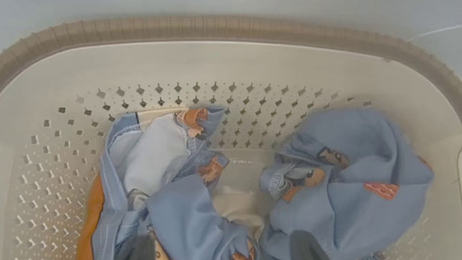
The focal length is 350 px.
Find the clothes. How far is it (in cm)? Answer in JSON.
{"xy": [344, 196], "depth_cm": 20.2}
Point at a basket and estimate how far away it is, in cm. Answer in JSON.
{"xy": [218, 29], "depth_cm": 18.6}
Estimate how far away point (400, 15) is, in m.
0.199
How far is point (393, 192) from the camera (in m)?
0.186
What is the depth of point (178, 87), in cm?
21.9
